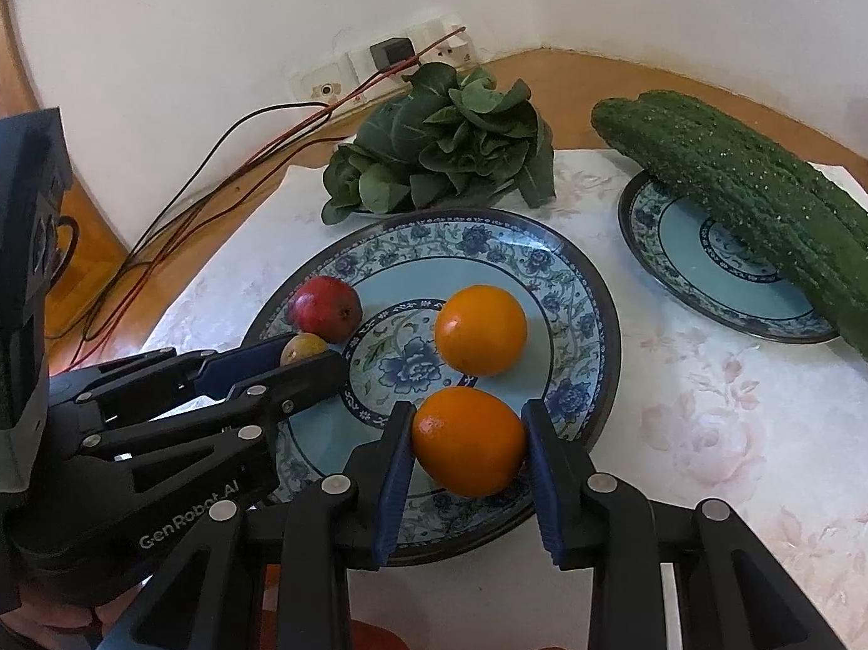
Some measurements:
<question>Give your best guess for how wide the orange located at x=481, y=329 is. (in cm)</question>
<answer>3</answer>
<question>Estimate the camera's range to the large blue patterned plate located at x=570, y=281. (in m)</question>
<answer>0.16</answer>
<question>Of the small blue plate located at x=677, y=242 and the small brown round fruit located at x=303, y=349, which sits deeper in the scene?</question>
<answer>small blue plate</answer>
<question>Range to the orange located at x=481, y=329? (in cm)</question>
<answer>13</answer>
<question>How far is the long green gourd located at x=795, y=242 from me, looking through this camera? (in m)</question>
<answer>0.11</answer>
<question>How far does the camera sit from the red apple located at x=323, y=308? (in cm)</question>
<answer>16</answer>
